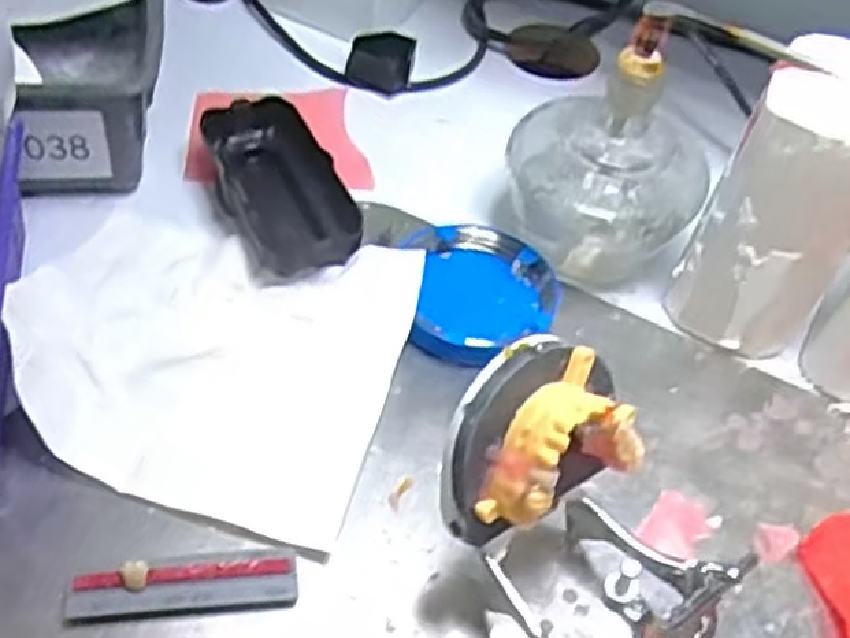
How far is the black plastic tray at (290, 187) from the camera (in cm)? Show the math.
Endpoints: (233, 102), (327, 268)
True size ≈ 9.6 cm
Apparent size = √((327 − 233)² + (268 − 102)²) = 191 px
Focal length ≈ 920 px
Distance from the camera = focal length × true size ÷ apparent size = 920 × 9.6 ÷ 191 = 46.2 cm
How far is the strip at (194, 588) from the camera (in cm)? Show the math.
Endpoints: (64, 595), (297, 575)
True size ≈ 8.6 cm
Apparent size = √((297 − 64)² + (595 − 575)²) = 234 px
Distance from the camera = focal length × true size ÷ apparent size = 920 × 8.6 ÷ 234 = 33.8 cm
